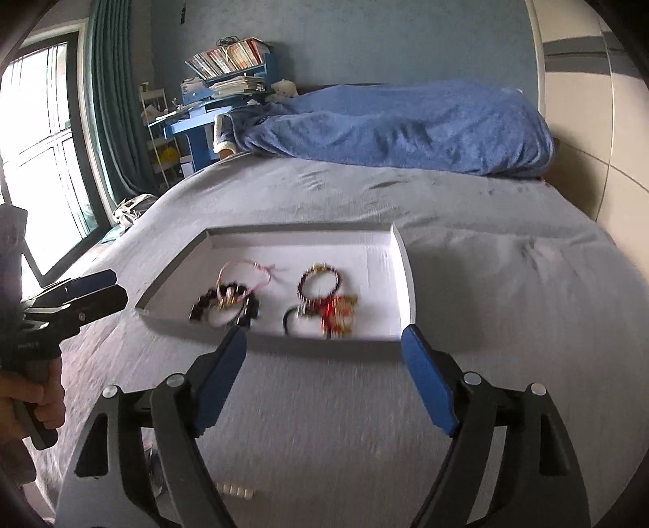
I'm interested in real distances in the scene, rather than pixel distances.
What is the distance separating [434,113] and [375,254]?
2.654 ft

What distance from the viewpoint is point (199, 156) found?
1702mm

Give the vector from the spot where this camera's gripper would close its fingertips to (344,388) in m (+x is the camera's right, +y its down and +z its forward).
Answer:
(0.018, 0.063, 0.056)

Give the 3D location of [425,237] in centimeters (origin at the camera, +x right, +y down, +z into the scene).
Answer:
(16.4, -4.5, 36.8)

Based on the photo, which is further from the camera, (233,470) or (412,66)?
(412,66)

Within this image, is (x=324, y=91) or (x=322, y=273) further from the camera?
(x=324, y=91)

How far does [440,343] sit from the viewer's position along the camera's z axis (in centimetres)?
20.8

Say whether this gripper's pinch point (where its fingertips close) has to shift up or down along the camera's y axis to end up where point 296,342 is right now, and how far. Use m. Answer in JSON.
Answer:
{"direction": "down", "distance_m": 0.025}

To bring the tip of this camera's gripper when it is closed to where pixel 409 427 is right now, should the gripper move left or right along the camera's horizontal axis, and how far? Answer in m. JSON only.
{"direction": "right", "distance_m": 0.064}

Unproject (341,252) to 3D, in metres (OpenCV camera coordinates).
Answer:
(0.028, -0.020, 0.341)

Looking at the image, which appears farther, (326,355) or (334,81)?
(334,81)

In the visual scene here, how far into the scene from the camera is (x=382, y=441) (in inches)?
5.68

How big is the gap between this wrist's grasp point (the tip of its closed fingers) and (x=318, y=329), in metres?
0.113

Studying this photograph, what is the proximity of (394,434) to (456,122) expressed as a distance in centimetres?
97.0

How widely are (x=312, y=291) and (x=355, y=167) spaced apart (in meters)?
0.617

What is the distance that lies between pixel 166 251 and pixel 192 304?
194 mm

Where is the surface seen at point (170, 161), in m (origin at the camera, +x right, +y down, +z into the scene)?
(-1.353, -0.943, 1.793)

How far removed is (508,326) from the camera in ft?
0.676

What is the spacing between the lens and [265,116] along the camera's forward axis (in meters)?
1.008

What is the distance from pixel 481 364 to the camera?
17.9 centimetres

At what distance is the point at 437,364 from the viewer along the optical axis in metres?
0.080

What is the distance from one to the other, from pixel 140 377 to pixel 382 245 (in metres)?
0.344

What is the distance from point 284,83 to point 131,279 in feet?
5.208

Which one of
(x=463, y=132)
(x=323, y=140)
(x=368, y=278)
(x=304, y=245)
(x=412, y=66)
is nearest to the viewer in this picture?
(x=368, y=278)

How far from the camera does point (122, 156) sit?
1.344m

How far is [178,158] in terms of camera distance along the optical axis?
185.5cm

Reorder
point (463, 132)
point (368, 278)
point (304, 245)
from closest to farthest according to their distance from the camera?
point (368, 278) < point (304, 245) < point (463, 132)
